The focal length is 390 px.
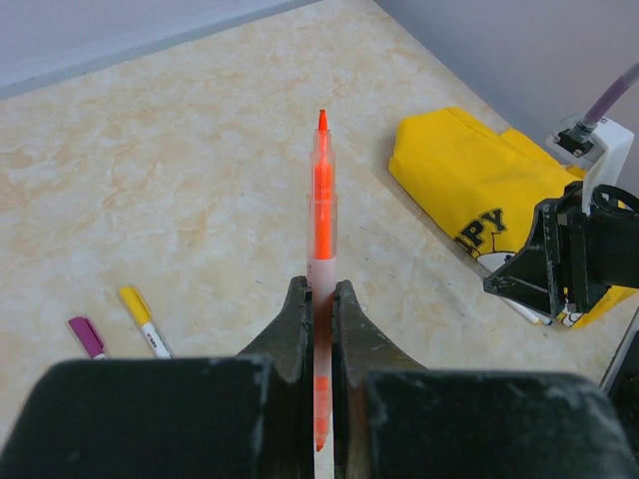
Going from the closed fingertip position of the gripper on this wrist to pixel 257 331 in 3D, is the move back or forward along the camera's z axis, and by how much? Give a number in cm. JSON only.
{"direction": "forward", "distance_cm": 24.5}

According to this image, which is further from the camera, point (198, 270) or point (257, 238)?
point (257, 238)

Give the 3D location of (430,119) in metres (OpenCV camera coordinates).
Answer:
(0.150, -0.171, 0.548)

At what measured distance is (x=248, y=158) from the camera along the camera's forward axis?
486 mm

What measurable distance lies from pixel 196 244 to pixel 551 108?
0.608m

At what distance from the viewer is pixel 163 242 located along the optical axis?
40.8 cm

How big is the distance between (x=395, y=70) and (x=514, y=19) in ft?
0.655

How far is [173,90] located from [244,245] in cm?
23.7

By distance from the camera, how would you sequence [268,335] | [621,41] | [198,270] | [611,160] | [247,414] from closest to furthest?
[247,414], [268,335], [611,160], [198,270], [621,41]

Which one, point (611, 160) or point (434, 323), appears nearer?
point (611, 160)

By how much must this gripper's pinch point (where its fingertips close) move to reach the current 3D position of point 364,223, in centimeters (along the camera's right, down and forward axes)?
(4.9, -4.1, 34.1)

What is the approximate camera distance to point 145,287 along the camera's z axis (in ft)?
1.256

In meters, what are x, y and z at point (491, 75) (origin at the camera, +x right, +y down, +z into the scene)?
(0.295, -0.291, 0.682)

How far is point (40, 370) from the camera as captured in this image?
32.8 cm

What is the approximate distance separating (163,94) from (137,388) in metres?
0.538

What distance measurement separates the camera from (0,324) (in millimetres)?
335

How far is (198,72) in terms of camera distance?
20.77 inches

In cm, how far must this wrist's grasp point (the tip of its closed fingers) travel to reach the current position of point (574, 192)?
26.9

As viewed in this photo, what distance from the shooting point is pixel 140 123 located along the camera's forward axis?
0.466m

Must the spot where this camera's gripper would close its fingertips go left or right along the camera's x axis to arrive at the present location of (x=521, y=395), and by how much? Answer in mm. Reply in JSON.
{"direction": "right", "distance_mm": 16}

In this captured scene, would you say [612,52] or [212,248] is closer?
[212,248]

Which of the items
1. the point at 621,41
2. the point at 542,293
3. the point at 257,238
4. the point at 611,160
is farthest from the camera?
the point at 621,41

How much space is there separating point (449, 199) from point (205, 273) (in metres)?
0.306

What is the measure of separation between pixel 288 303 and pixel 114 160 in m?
0.407

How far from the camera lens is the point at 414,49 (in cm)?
69.1

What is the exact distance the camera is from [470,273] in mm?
500

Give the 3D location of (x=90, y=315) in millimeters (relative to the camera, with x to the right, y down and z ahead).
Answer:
(-217, 70, 358)
